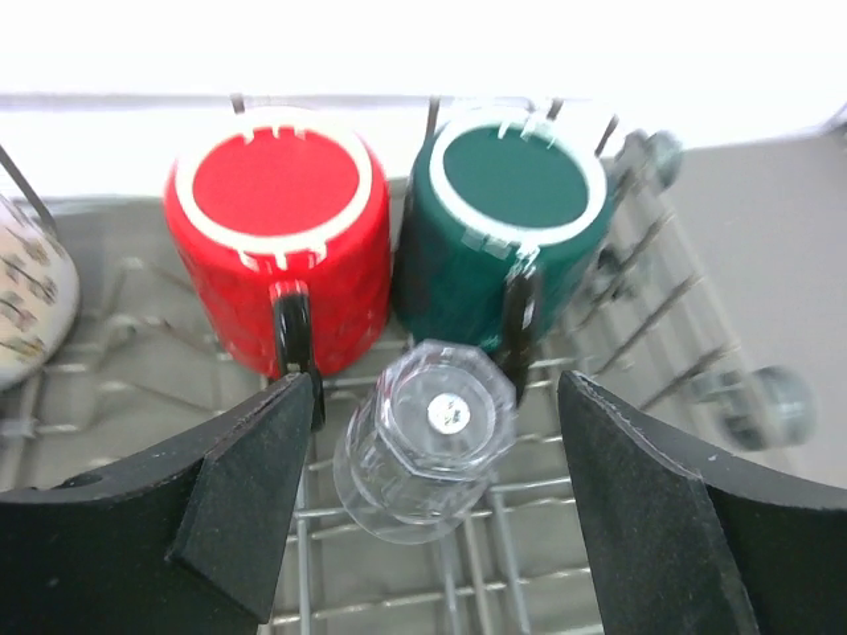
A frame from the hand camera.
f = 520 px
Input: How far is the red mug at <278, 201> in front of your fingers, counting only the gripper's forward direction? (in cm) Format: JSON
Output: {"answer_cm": 7.0}
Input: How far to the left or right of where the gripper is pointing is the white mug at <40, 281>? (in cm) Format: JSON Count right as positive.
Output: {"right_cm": -16.4}
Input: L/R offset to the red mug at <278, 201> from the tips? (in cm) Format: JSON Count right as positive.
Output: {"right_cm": -5.7}
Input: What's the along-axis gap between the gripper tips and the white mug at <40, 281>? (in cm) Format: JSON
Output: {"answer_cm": 6.5}
